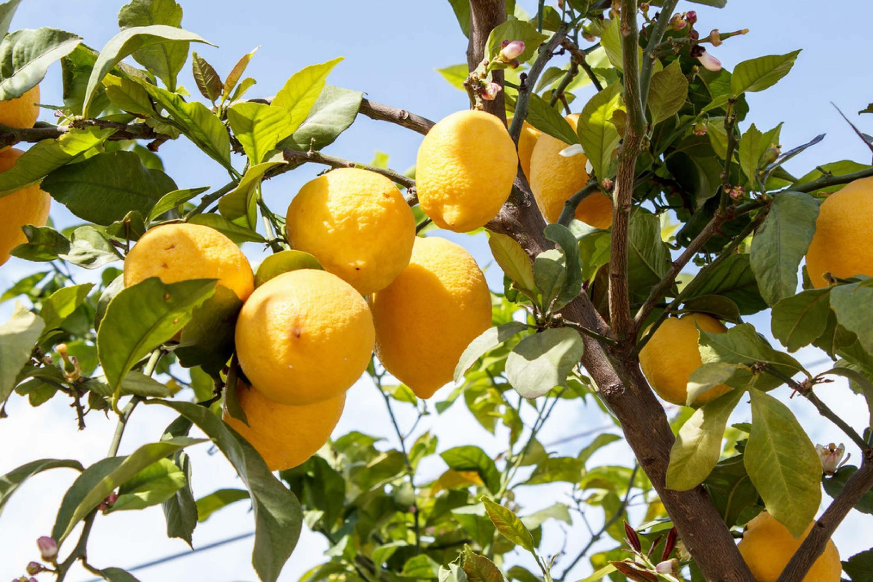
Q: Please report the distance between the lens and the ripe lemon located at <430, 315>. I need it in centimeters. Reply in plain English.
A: The ripe lemon located at <430, 315> has a depth from the camera of 73.3 centimeters.
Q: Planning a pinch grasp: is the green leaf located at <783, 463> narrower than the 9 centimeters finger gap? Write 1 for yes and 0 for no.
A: 1
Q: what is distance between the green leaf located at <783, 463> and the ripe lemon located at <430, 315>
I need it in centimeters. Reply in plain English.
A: The ripe lemon located at <430, 315> lies at a distance from the green leaf located at <783, 463> of about 21.2 centimeters.
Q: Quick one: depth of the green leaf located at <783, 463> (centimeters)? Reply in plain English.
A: Measured from the camera, the green leaf located at <783, 463> is 66.6 centimeters away.
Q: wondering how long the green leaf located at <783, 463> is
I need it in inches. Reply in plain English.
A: The maximum extent of the green leaf located at <783, 463> is roughly 3.0 inches.
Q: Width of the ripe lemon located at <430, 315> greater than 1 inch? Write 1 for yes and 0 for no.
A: 1
